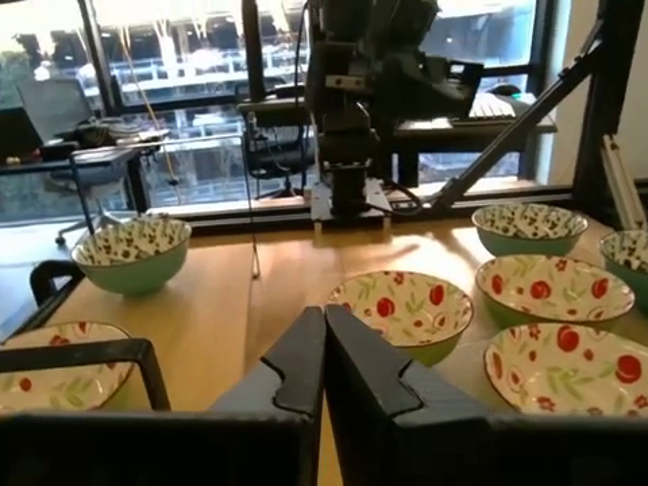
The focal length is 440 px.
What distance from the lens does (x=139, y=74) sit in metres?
2.909

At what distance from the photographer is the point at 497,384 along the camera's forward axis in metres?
0.304

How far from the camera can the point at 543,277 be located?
0.443 m

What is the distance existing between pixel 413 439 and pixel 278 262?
54.8cm

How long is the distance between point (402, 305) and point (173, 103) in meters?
2.984

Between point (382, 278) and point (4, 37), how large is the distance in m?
3.467

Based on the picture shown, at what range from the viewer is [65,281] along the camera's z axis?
552mm

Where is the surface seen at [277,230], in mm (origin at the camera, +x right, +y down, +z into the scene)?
(-76, -21, 700)

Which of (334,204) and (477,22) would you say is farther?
(477,22)

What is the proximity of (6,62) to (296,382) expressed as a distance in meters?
3.679

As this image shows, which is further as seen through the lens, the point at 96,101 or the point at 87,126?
the point at 96,101

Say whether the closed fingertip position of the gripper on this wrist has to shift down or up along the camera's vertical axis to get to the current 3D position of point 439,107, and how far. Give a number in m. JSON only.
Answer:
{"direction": "up", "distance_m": 0.142}

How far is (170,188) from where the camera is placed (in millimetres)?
2823

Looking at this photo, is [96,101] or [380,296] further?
[96,101]

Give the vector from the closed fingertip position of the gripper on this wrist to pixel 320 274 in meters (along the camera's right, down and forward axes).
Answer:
(-0.006, 0.020, 0.449)

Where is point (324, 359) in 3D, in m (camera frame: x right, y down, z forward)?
(0.000, 0.021, 0.077)

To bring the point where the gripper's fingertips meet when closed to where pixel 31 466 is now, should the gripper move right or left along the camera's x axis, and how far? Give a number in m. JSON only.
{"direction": "left", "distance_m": 0.024}

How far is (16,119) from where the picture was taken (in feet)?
6.283

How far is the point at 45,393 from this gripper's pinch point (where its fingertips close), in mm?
261

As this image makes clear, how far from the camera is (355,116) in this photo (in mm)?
635

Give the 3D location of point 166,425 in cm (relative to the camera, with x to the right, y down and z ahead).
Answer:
(-1.2, 1.4, 3.3)

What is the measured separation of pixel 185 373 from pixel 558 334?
284mm

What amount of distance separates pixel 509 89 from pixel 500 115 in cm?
43.6

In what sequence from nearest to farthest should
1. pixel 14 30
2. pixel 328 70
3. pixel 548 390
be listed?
1. pixel 548 390
2. pixel 328 70
3. pixel 14 30

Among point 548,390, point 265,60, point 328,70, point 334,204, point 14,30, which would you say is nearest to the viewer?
point 548,390

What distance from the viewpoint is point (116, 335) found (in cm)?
27.2

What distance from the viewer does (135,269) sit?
402 mm
